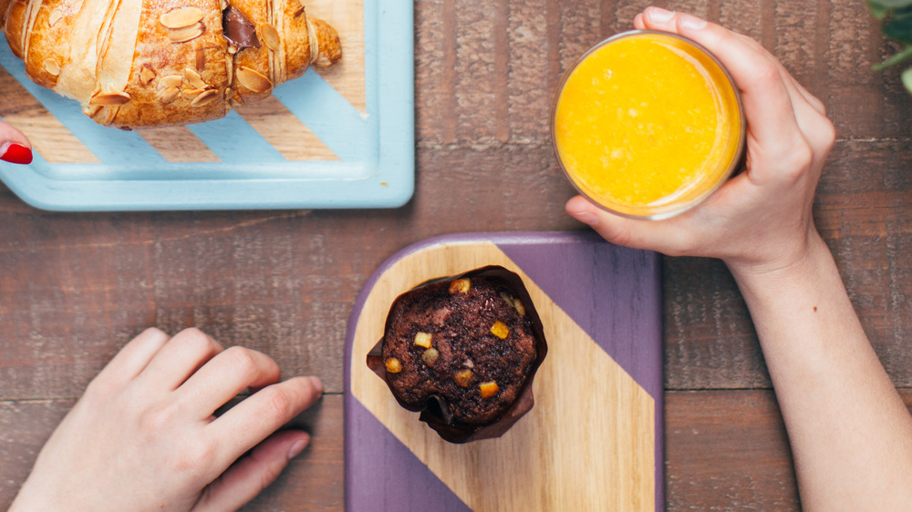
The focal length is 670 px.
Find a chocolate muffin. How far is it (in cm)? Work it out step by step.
Pixel: (461, 349)
Edges: (418, 409), (516, 276)
Span in the image = √((516 − 418)² + (409 − 276)²) = 165 px
True span ≈ 7.4 cm
Distance from the camera = focal length × true span ÷ span in the image = 670 × 7.4 ÷ 165 = 30.0 cm
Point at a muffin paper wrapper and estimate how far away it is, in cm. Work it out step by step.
Pixel: (523, 394)
Edges: (447, 440), (516, 274)
Span in the image = √((516 − 447)² + (440 − 274)²) = 180 px
True span ≈ 8.1 cm
Distance from the camera = focal length × true span ÷ span in the image = 670 × 8.1 ÷ 180 = 30.1 cm
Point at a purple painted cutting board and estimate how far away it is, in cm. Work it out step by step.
Pixel: (569, 385)
Edges: (347, 462), (659, 328)
Span in the image = √((659 − 347)² + (462 − 328)²) = 340 px
True span ≈ 16.8 cm
Distance from the camera = focal length × true span ÷ span in the image = 670 × 16.8 ÷ 340 = 33.1 cm
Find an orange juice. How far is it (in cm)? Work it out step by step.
Pixel: (648, 124)
Edges: (552, 122), (743, 128)
Span in the image = √((743 − 552)² + (128 − 122)²) = 191 px
True span ≈ 8.1 cm
Distance from the camera = focal length × true span ÷ span in the image = 670 × 8.1 ÷ 191 = 28.4 cm
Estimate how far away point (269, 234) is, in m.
0.342
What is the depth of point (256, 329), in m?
0.347
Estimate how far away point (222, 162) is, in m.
0.332
